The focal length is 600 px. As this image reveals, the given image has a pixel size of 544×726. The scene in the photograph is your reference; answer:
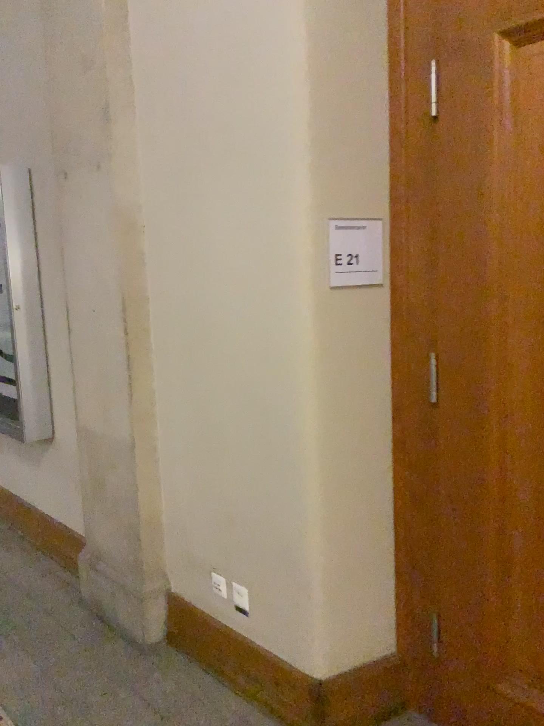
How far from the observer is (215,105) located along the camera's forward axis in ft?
6.79

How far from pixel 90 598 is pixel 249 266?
6.25 feet

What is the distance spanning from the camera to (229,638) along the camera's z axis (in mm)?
2344

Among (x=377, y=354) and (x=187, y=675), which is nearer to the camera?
(x=377, y=354)

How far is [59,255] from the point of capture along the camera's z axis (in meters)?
2.90

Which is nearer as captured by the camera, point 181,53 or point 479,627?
point 479,627

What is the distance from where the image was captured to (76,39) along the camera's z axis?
8.14ft

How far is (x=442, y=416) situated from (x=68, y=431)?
2.14 m

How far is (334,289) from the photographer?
1.90 m

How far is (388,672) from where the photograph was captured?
213cm

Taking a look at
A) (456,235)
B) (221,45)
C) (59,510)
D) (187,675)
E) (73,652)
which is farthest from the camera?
(59,510)

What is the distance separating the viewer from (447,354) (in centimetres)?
188

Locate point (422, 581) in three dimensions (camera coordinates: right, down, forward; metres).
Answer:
(0.52, 0.78, 2.07)

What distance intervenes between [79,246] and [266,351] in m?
1.17

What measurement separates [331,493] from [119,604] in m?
1.36

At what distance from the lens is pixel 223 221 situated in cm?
211

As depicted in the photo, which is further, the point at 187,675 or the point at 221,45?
the point at 187,675

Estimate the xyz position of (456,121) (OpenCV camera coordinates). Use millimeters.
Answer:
(544, -684, 1766)

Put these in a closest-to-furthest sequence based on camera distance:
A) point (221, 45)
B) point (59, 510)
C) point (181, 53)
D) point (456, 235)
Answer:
point (456, 235), point (221, 45), point (181, 53), point (59, 510)

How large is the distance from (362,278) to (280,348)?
35 cm

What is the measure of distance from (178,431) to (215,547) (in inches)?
19.1

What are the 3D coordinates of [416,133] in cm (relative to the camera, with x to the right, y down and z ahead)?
(45, -69, 187)

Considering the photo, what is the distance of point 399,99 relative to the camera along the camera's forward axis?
6.19 ft
